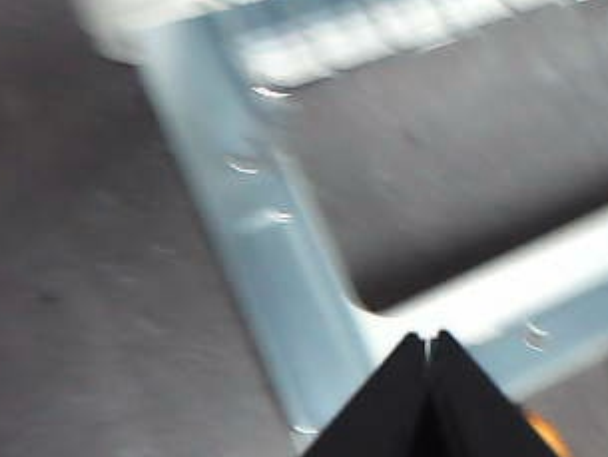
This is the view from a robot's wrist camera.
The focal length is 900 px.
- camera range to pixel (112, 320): 13.2 inches
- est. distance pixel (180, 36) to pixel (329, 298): 4.2 inches
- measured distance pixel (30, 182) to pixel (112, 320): 2.3 inches
